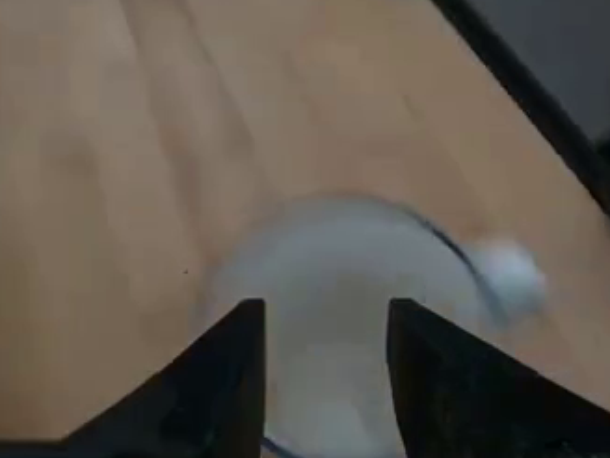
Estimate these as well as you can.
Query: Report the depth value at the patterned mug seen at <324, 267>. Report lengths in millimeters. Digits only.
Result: 197
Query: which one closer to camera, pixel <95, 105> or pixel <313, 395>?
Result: pixel <313, 395>
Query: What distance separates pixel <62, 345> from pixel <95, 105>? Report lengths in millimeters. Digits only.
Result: 165
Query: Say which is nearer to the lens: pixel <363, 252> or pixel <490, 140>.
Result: pixel <363, 252>
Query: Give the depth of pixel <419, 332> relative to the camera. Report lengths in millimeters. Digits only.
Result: 91
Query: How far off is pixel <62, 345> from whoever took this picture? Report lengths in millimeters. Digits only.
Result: 299
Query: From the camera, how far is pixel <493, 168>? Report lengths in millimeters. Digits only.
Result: 340
